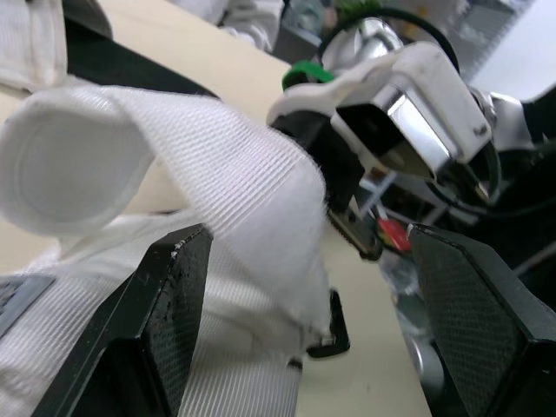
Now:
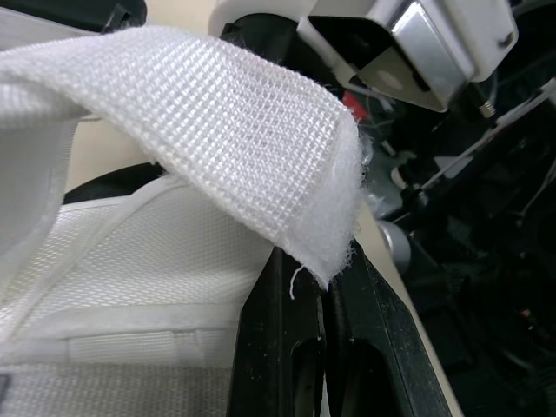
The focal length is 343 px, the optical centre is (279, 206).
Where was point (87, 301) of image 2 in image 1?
hidden
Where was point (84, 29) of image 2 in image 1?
hidden
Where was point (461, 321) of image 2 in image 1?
out of view
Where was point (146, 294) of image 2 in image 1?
hidden
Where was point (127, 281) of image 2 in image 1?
hidden
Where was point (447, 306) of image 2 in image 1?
out of view
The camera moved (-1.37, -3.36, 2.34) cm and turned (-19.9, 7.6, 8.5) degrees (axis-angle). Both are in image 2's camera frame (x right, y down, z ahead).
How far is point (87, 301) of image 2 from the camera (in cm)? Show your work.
Match in image 1: hidden, so can't triangulate
Depth by eye ≈ 9.6 cm
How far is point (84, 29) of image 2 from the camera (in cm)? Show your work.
Match in image 1: hidden, so can't triangulate
Depth by eye ≈ 16.3 cm
